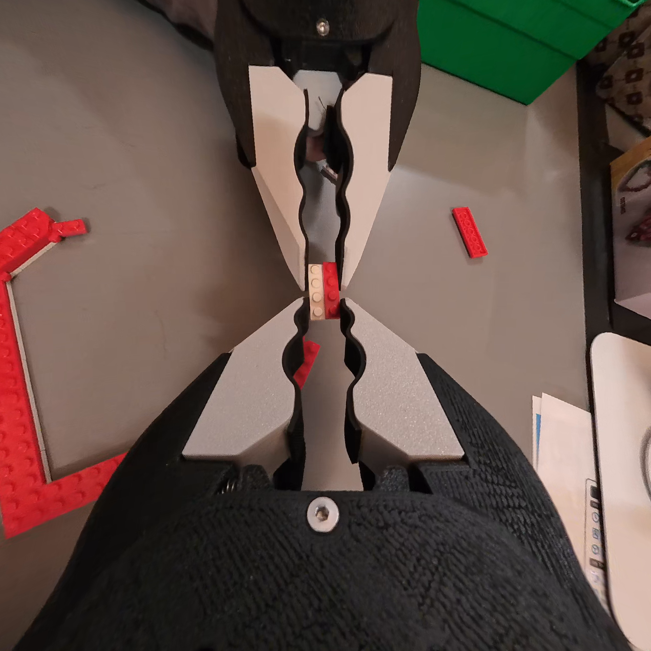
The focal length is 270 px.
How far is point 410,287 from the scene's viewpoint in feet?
0.712

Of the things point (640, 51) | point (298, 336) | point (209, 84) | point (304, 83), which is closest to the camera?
point (298, 336)

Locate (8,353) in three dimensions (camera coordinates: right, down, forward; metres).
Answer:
(-0.161, 0.014, 0.139)

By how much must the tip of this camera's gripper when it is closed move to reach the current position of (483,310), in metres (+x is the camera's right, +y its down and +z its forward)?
(0.132, 0.001, 0.074)

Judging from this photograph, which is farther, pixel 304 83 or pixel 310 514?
pixel 304 83

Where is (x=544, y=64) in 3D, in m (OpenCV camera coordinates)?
(0.220, -0.263, 0.275)

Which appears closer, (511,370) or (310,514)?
(310,514)

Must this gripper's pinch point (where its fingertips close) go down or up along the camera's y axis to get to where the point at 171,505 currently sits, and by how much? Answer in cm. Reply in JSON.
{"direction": "down", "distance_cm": 5.0}

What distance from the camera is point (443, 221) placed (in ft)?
0.795

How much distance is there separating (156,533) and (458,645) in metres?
0.049

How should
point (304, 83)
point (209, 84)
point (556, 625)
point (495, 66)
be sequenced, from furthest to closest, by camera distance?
point (495, 66) > point (209, 84) > point (304, 83) > point (556, 625)

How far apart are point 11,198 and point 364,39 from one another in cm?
21.6

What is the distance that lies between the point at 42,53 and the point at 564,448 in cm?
47.9

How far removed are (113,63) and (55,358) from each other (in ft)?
0.723

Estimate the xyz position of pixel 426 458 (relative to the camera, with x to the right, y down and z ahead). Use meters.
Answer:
(0.023, 0.031, 0.063)

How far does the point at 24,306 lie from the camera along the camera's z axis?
15.2 centimetres

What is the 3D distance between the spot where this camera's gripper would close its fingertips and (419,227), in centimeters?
13.4

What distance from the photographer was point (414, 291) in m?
0.217

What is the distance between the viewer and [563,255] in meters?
0.268

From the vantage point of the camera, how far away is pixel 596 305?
261 mm

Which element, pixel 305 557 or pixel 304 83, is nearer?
pixel 305 557

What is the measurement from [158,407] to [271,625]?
146 millimetres

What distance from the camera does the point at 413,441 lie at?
67 millimetres

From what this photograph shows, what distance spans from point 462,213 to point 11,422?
1.081 feet

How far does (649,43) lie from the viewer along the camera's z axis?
0.308 metres

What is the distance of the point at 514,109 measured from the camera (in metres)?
0.309

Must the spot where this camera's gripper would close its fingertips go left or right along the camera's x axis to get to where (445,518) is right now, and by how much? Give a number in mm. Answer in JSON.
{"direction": "right", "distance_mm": 22}
